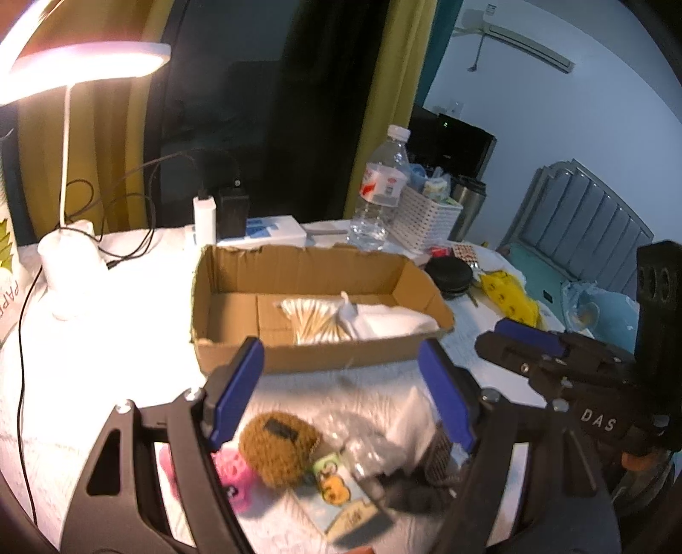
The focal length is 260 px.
Query: Distance from the cardboard box seen at column 316, row 362 to pixel column 560, row 299? Answer in a sentence.
Result: The distance separating pixel column 560, row 299 and the cardboard box seen at column 316, row 362 is roughly 182.0 cm.
Query: between the cardboard box seen at column 316, row 362 and the brown fuzzy pouch seen at column 277, row 448 which is further from camera
Answer in a sentence.
Result: As for the cardboard box seen at column 316, row 362 and the brown fuzzy pouch seen at column 277, row 448, the farther away is the cardboard box.
Query: What is the range offset of pixel column 560, row 299 behind the folded white cloth seen at column 397, row 322? Answer in a sentence.
Result: The depth of pixel column 560, row 299 minus the depth of the folded white cloth seen at column 397, row 322 comes out to 99.9 cm.
Query: Distance of pixel column 422, row 450 from camera < 7 cm?
Result: No.
Query: Can you tell how far pixel column 309, row 111 is from the camera? Answer in a sentence.
Result: Seen from the camera, pixel column 309, row 111 lies at a depth of 86.3 cm.
Query: Now determine: pixel column 482, row 195 or pixel column 201, row 128, which is farther from the camera? Answer in a sentence.
Result: As for pixel column 482, row 195 and pixel column 201, row 128, the farther away is pixel column 201, row 128.
